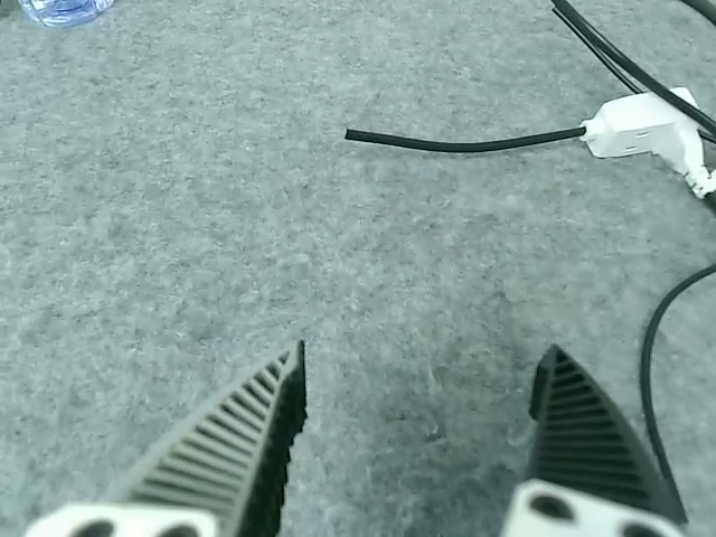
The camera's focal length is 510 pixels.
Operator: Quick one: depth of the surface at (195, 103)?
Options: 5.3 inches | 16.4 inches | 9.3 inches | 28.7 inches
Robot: 9.3 inches
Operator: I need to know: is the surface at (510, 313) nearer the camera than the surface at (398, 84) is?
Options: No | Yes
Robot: Yes
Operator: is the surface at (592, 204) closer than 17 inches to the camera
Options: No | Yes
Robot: Yes
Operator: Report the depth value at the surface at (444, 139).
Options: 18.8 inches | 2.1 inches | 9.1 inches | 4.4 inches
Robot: 9.1 inches
